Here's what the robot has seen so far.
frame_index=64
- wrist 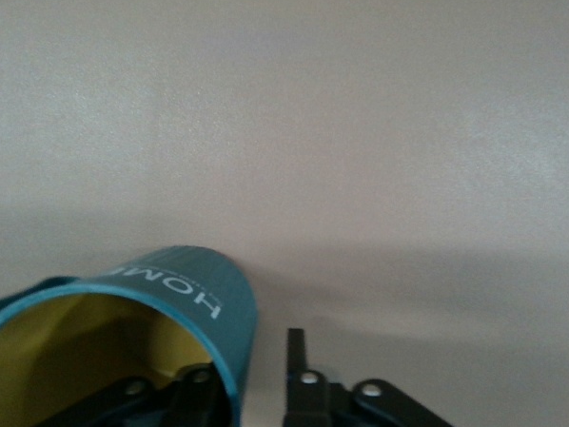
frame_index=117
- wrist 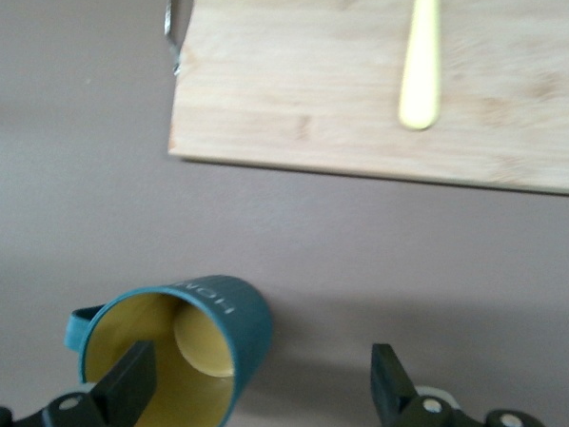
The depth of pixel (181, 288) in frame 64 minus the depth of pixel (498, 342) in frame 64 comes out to -69 millimetres.
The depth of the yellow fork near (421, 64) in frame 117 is 240 millimetres.
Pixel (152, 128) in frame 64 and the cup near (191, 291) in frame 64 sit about 104 millimetres from each other.
